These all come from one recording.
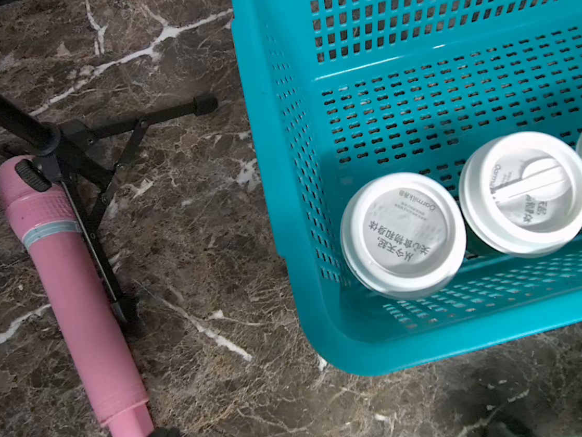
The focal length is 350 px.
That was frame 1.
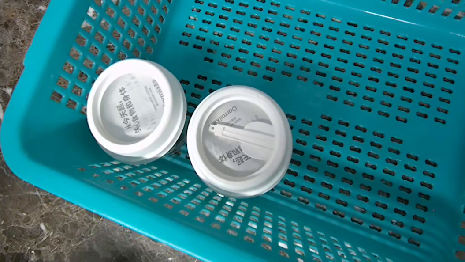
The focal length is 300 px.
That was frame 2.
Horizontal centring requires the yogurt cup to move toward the right.
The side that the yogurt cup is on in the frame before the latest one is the right.
